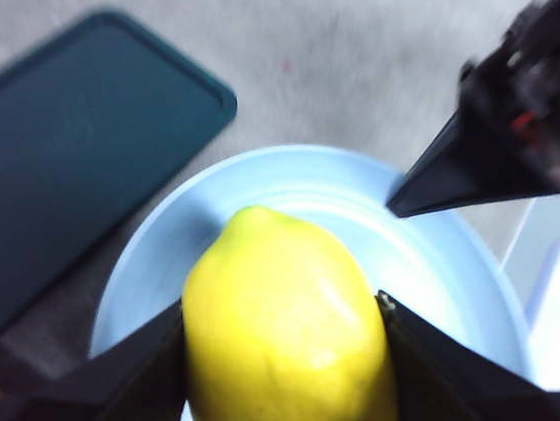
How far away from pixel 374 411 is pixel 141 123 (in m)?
0.319

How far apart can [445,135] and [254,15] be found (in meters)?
0.291

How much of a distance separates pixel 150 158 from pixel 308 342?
287 mm

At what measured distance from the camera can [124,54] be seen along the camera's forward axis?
0.395 metres

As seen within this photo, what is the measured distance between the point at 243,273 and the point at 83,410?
0.045 m

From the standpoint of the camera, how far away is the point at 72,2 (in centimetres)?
41.6

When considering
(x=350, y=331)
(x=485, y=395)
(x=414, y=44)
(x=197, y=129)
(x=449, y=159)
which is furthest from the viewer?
(x=414, y=44)

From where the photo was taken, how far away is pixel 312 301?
101 mm

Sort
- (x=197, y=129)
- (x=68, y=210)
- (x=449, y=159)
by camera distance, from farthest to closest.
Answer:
(x=197, y=129), (x=68, y=210), (x=449, y=159)

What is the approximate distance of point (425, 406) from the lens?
0.095 meters

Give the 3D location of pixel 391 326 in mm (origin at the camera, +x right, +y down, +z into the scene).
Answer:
(27, 28, 112)

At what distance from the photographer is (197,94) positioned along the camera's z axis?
38.9 cm

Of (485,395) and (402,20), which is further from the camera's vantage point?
(402,20)

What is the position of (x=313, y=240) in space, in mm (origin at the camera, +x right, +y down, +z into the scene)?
(8, 8, 114)

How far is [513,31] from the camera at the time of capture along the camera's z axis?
176 millimetres

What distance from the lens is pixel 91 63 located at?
38.6cm

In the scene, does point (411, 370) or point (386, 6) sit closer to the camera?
point (411, 370)

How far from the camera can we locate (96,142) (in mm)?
354

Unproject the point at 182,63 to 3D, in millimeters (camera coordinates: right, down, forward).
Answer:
(-83, -126, 397)

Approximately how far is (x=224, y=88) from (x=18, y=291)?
0.217 metres

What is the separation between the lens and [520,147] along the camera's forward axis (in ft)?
0.638

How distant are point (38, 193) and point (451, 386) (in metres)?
0.320

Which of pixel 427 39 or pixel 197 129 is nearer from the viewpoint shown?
pixel 197 129
